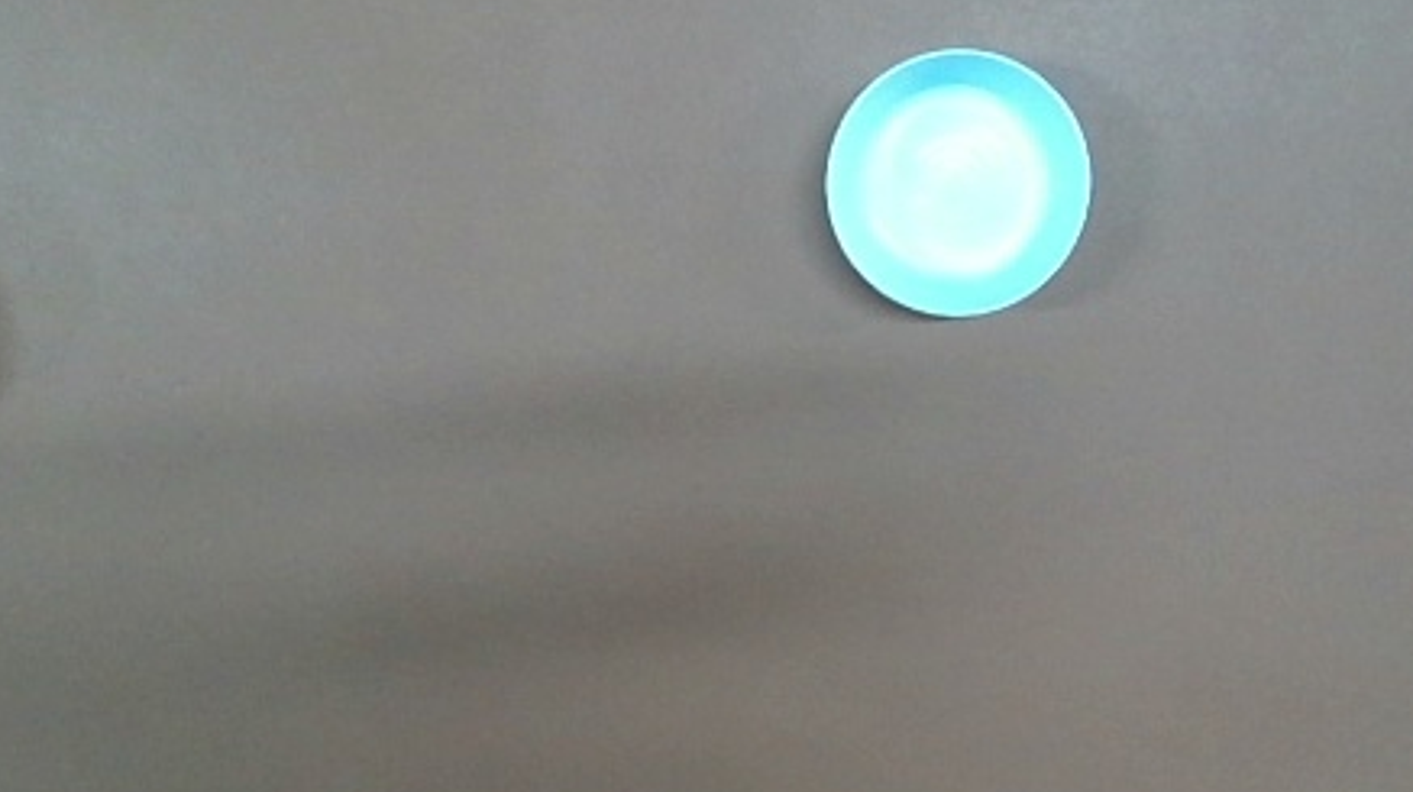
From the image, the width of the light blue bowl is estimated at 122 mm.
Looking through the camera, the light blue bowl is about 605 mm away.
